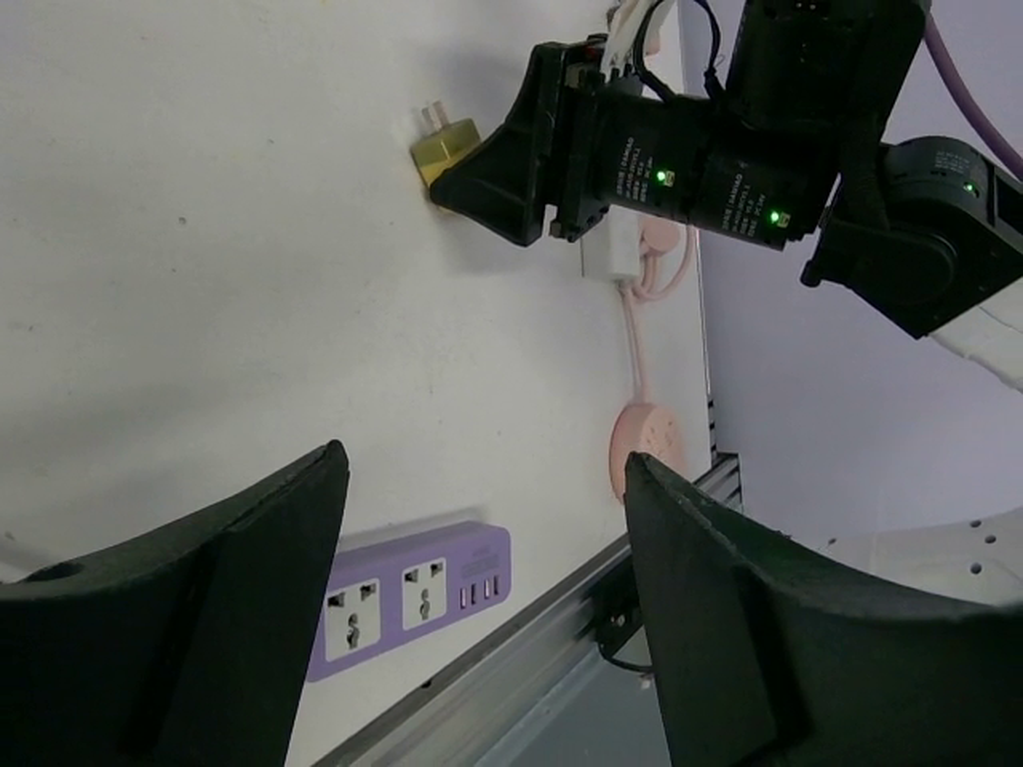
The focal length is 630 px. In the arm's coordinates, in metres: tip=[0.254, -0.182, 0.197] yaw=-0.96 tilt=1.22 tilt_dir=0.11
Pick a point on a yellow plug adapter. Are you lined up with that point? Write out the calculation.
Yellow plug adapter: at (453, 139)
Going straight down, the gripper lands at: (148, 447)
Gap right in the picture ≈ 0.149 m
Gap up in the picture ≈ 0.185 m
Picture right, in the arm's axes = (cos(yaw), sin(yaw)) = (cos(-0.96), sin(-0.96)) = (0.574, -0.819)
Picture up, in the arm's axes = (-sin(yaw), cos(yaw)) = (0.819, 0.574)
Move = gap right * picture right + gap up * picture up = 0.149 * (0.574, -0.819) + 0.185 * (0.819, 0.574) = (0.237, -0.016) m
Goal = tip + move = (0.254, -0.182) + (0.237, -0.016) = (0.491, -0.198) m
Distance to move = sqrt(0.237^2 + (-0.016)^2) = 0.238 m
Lined up (within 0.02 m)? 0.238 >= 0.02, so no
